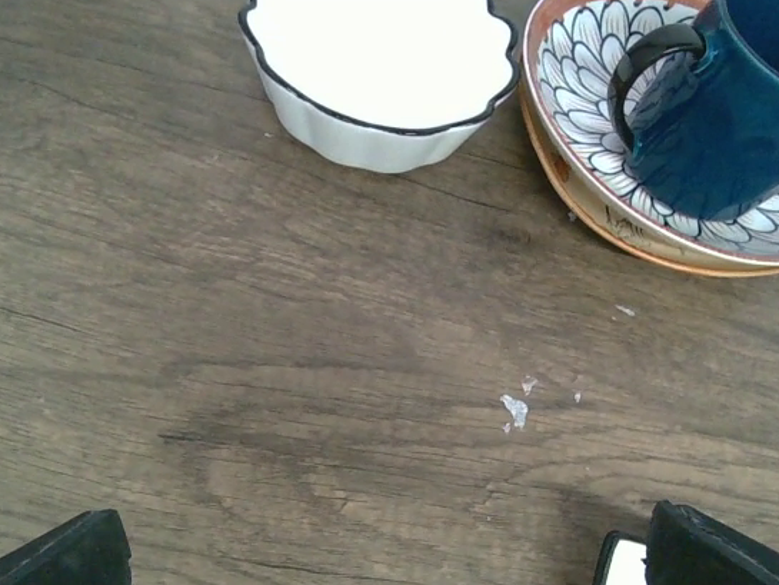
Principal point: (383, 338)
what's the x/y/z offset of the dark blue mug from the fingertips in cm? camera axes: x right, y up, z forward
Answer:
[15.1, 13.0, 14.4]
